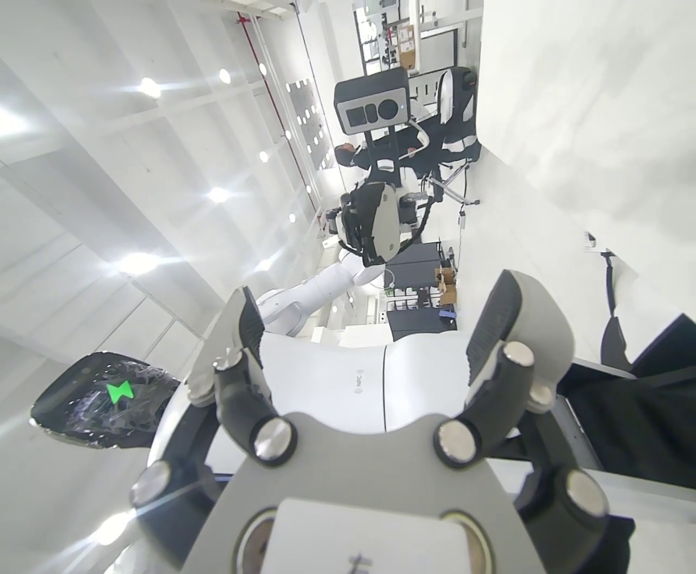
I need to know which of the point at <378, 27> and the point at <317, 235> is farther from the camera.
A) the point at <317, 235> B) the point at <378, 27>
A

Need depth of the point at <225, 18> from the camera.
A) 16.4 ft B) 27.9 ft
A

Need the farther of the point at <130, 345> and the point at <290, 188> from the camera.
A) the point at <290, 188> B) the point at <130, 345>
A

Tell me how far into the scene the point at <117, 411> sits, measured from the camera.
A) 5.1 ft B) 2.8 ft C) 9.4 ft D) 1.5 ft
D

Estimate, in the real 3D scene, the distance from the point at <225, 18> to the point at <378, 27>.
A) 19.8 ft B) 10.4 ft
B

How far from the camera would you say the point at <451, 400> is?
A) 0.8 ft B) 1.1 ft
B

